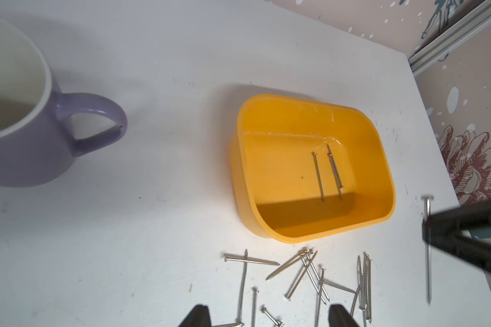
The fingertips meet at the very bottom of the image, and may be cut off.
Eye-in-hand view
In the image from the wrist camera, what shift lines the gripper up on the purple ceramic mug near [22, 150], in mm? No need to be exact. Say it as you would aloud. one hundred forty-eight millimetres to the left and forty-eight millimetres up
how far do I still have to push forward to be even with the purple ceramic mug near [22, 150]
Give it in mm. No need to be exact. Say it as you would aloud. sixty-four millimetres
